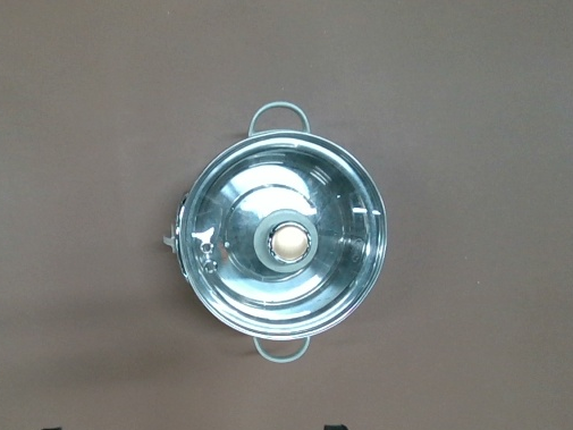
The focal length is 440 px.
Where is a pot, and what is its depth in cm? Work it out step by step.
Location: (278, 238)
Edge pixels: (212, 313), (354, 157)
Size in pixels = sqrt((354 - 212)**2 + (313 - 157)**2) = 211 px
Real size ~ 24.4 cm
Depth = focal length * real size / size in pixels = 440 * 24.4 / 211 = 50.9 cm
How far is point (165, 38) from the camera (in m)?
0.600
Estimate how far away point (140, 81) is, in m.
0.607
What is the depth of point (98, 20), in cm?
59.6
